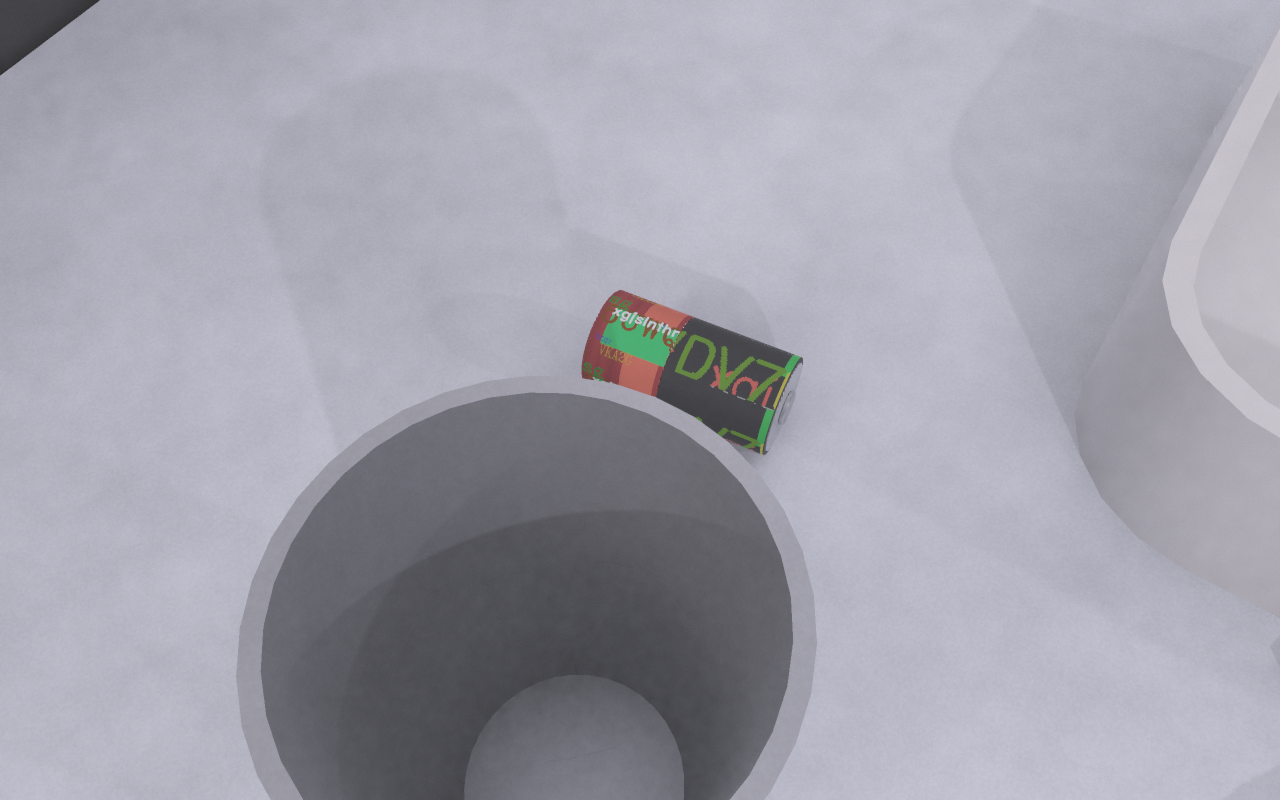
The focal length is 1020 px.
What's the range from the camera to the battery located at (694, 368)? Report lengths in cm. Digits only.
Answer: 24.3
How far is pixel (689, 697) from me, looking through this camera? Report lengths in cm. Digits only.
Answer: 19.6
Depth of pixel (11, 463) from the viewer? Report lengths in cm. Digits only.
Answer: 25.9
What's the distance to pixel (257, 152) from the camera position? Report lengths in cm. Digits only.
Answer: 32.0
